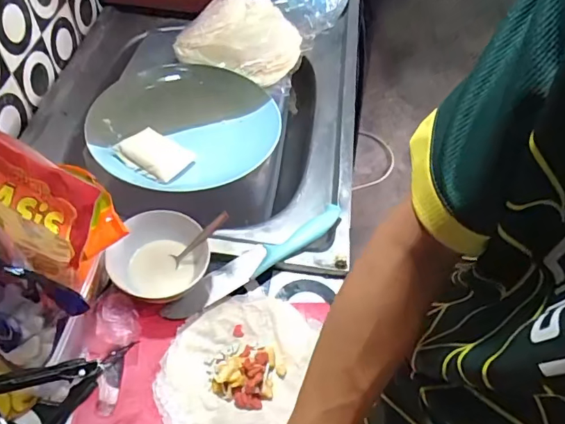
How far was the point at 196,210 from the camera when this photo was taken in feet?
2.10

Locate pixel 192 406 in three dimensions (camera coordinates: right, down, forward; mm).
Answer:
(-95, 205, 489)

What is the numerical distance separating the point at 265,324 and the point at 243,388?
0.08m

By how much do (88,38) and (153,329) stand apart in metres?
0.55

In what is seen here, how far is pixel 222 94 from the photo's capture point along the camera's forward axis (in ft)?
2.30

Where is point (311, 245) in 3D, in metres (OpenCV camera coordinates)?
(0.038, 0.044, 0.614)

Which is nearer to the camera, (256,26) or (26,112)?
(26,112)

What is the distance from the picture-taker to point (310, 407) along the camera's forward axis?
35.3 cm

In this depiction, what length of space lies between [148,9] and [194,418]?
70.7 cm

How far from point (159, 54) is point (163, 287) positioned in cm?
39.1

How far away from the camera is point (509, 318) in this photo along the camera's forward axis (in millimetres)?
331

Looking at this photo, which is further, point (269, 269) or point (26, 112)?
point (26, 112)

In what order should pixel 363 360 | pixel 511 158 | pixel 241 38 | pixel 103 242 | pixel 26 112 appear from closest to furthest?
pixel 511 158 < pixel 363 360 < pixel 103 242 < pixel 26 112 < pixel 241 38

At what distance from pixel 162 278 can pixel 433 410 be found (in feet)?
1.05

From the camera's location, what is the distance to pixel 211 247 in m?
0.59

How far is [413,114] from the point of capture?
2109mm

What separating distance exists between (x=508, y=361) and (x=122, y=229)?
0.35 m

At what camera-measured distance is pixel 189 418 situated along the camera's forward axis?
482 mm

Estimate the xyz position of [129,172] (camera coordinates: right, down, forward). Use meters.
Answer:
(-0.200, -0.051, 0.602)

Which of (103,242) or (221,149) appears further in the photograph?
(221,149)

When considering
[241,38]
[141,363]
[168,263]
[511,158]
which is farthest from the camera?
[241,38]

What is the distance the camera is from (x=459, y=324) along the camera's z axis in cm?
37.8

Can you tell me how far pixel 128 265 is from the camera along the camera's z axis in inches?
21.34
